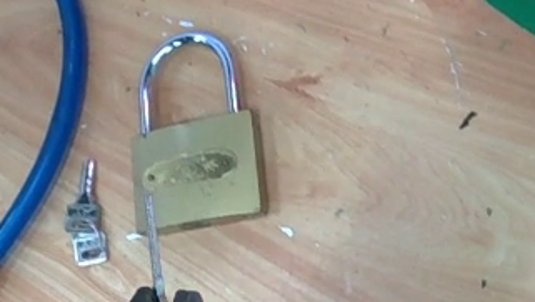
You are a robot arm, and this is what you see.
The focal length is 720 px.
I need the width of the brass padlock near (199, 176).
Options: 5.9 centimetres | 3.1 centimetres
5.9 centimetres
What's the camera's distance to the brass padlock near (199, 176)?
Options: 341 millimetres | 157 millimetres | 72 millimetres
341 millimetres
